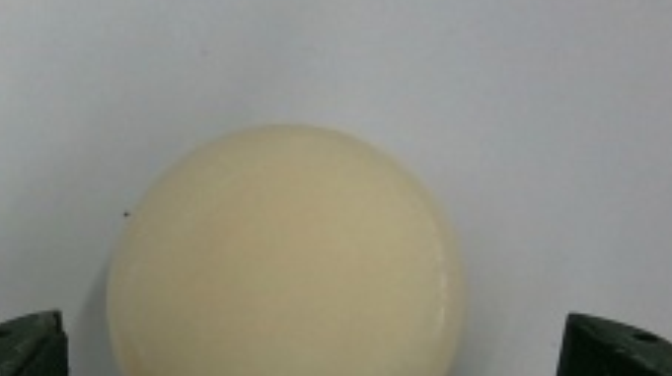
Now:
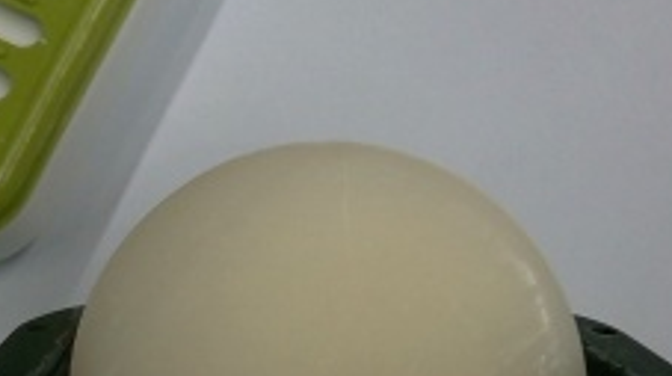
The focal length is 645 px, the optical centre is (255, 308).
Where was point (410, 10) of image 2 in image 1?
out of view
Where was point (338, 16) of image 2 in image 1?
out of view
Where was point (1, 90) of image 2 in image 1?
out of view
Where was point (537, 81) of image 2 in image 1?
out of view
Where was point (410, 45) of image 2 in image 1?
out of view
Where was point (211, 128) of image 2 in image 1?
out of view
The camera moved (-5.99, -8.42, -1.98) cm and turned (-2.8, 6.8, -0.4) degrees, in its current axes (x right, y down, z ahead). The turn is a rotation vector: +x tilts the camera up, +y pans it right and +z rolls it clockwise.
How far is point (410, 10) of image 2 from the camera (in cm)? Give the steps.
Same point in image 1: out of view, so can't triangulate
Estimated depth ~ 19.2 cm
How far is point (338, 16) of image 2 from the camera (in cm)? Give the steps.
Same point in image 1: out of view, so can't triangulate
Estimated depth ~ 19.0 cm
